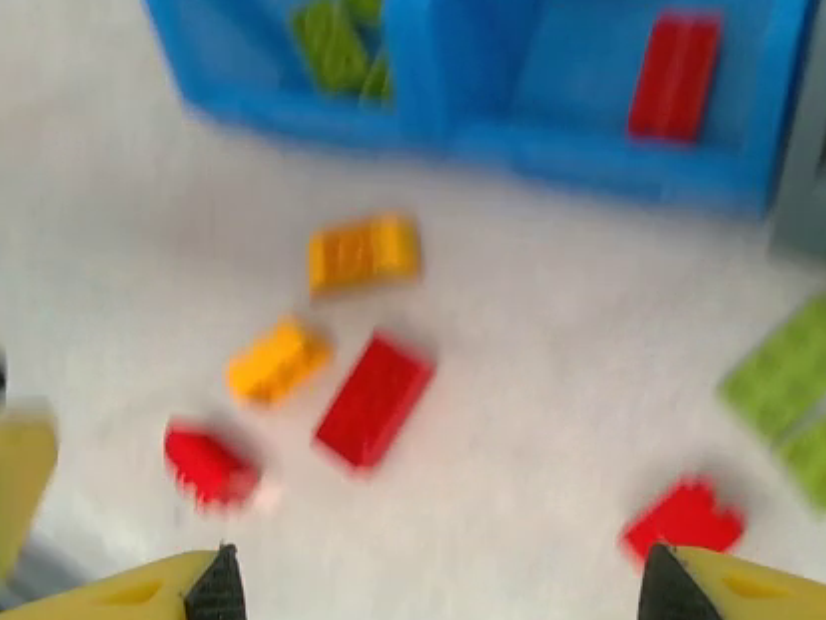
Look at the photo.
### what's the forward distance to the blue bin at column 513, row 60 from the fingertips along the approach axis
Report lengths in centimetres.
34.7 cm

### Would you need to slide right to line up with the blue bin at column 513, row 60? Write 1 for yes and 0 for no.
1

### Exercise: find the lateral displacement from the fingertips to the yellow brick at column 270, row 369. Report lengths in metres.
Left by 0.082 m

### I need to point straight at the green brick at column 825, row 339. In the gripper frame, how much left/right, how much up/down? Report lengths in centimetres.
Right by 16.5 cm and down by 9.0 cm

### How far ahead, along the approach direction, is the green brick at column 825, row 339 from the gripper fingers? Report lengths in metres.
0.219 m

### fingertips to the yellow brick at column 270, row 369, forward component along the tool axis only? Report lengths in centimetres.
27.0 cm

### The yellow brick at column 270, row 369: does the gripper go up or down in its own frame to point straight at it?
Down

